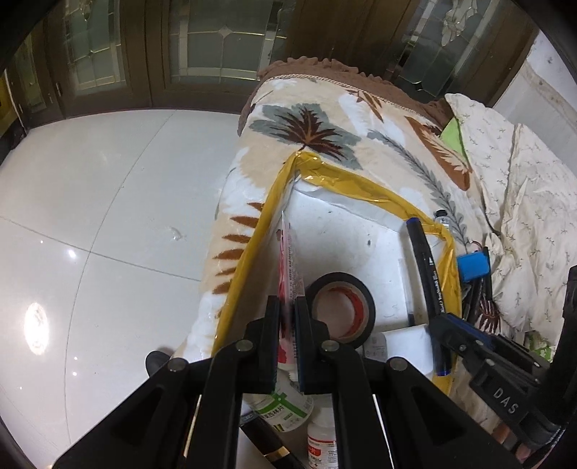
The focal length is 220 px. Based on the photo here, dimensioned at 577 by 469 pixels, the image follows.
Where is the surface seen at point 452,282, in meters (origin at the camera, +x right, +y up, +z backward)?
(0.161, -0.038, -0.171)

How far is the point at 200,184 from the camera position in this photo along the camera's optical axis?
0.711 m

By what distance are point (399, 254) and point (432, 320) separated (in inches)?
3.13

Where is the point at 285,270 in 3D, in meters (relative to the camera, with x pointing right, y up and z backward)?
(-0.001, -0.015, -0.130)

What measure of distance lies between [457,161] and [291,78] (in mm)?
353

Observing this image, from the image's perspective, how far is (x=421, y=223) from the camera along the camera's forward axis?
18.4 centimetres

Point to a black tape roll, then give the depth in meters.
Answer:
(343, 310), 0.166 meters

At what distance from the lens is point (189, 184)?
703 mm

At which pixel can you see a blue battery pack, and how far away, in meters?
(474,267), 0.212 meters

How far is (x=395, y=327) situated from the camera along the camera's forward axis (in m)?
0.173

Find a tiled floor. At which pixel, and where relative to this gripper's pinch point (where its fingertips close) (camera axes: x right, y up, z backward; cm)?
[108, 217], offset (-61.7, 12.9, -45.3)

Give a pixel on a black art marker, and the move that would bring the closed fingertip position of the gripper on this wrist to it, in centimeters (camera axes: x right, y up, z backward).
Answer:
[427, 267], offset (12.3, 1.4, -3.4)

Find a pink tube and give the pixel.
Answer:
(287, 263)

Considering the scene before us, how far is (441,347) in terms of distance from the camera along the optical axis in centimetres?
13.4

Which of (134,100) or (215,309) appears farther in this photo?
(134,100)

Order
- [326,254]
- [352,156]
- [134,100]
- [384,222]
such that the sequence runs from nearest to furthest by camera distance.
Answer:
[326,254] < [384,222] < [352,156] < [134,100]

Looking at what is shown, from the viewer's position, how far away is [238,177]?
219 mm

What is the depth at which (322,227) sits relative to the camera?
193mm

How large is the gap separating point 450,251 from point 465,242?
116 mm

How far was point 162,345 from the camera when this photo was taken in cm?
48.2

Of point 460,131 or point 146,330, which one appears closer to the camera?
point 460,131

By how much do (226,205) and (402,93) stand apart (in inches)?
20.28
